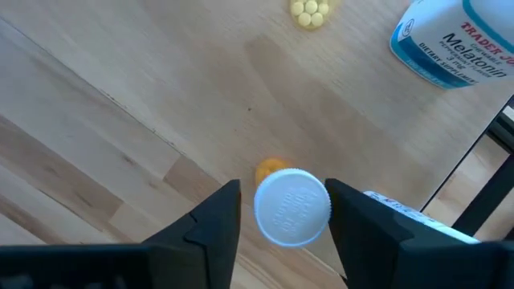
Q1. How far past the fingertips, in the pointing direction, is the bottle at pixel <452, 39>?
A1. 0.023 m

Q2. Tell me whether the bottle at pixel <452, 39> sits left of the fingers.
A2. no

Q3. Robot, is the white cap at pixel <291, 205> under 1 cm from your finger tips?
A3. no

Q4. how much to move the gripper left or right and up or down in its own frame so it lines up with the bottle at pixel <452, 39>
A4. right: 0.070 m; up: 0.059 m

